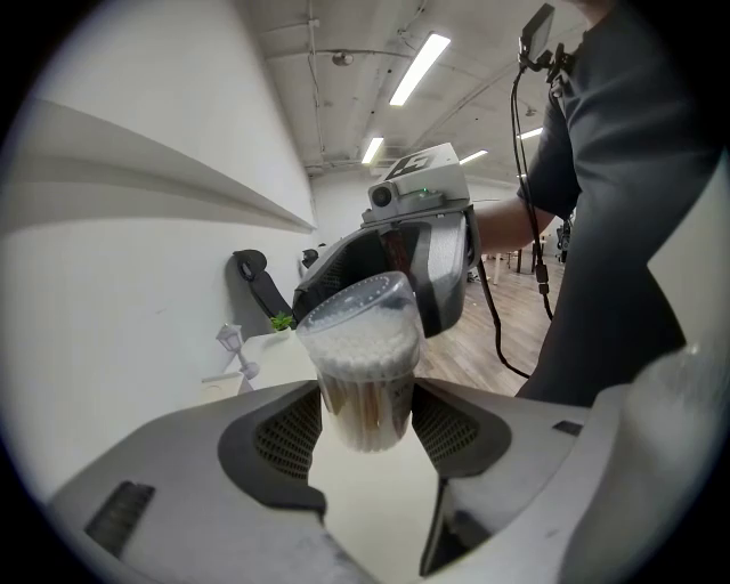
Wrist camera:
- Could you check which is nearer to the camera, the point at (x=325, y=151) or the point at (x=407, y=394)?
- The point at (x=407, y=394)
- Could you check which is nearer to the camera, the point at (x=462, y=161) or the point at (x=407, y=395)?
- The point at (x=407, y=395)
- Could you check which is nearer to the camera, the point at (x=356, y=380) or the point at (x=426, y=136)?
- The point at (x=356, y=380)
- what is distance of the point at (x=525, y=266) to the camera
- About 3.59 m
